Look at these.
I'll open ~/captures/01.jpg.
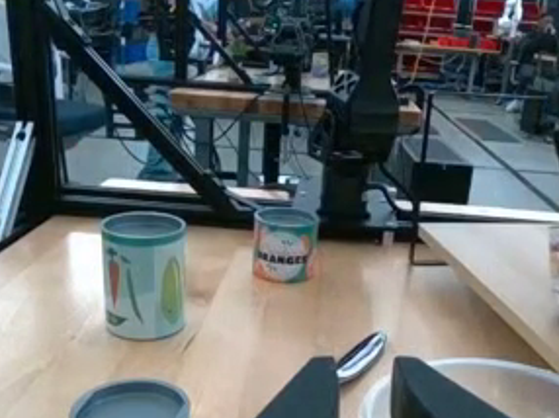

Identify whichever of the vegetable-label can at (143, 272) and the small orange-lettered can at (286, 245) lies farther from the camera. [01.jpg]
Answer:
the small orange-lettered can
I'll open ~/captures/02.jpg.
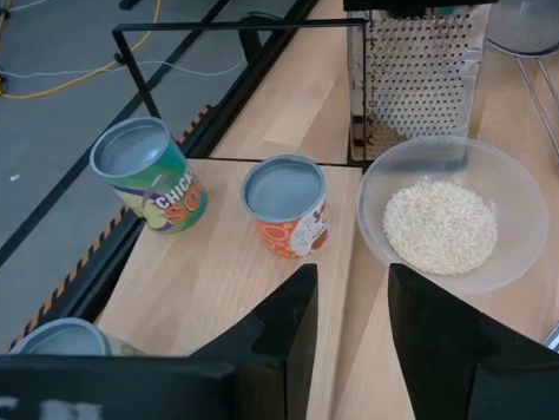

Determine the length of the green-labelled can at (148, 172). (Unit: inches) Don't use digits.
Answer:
four inches
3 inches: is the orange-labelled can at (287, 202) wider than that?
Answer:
no
